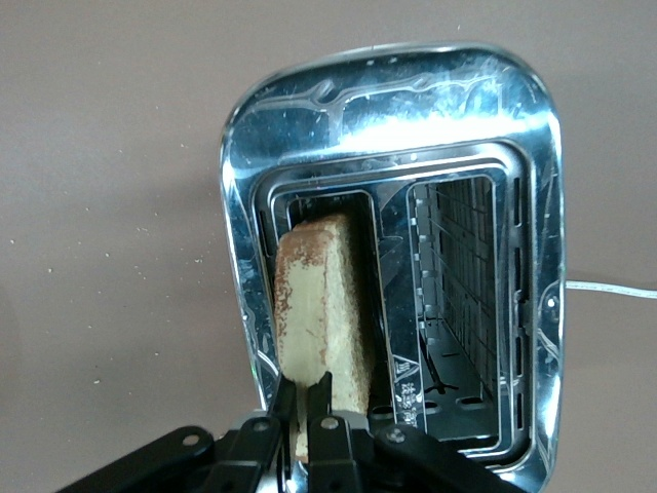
* **farther from camera (the spot at [618, 96] vs the spot at [191, 419]):** the spot at [191, 419]
* **est. distance the spot at [167, 30] to the spot at [191, 419]:** 37.2 centimeters
* **est. distance the spot at [608, 237] to the spot at [210, 272]:** 36.5 centimeters
* **the spot at [174, 35] z distance from camera:** 32.2 centimeters
* **range the spot at [174, 35] to the spot at [84, 176]:** 14.7 centimeters
* **more distant: the spot at [210, 272] or the spot at [167, 30]:** the spot at [210, 272]
* **the spot at [84, 176] distance to camera:** 35.5 centimeters
